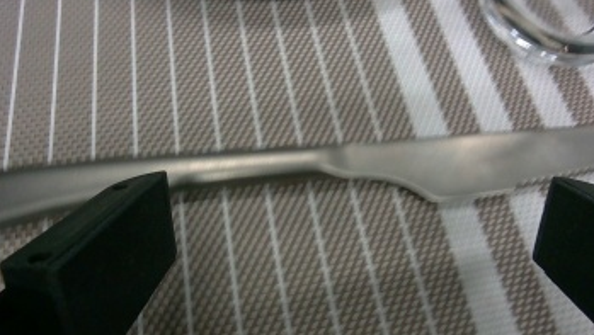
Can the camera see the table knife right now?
Yes.
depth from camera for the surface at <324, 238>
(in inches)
4.2
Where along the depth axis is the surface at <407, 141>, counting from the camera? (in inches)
4.5
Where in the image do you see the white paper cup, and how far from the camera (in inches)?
Can't see any white paper cup.
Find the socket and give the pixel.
Can't see any socket.
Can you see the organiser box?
No.
